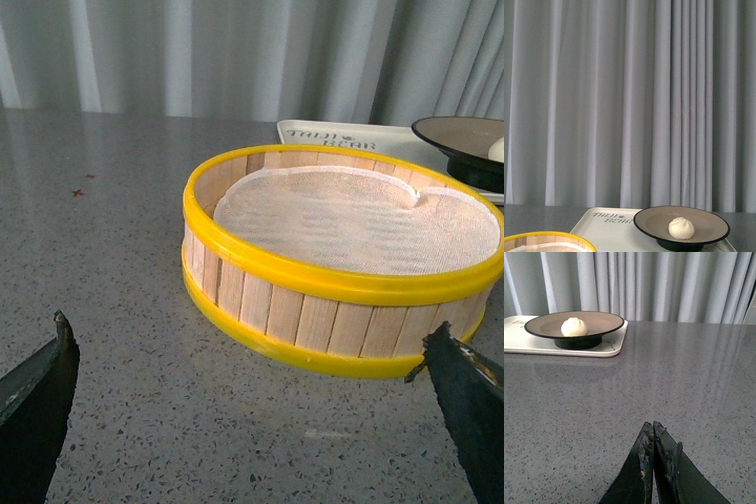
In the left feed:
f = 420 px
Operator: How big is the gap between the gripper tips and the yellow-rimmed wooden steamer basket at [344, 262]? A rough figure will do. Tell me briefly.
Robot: Around 20 cm to the yellow-rimmed wooden steamer basket at [344, 262].
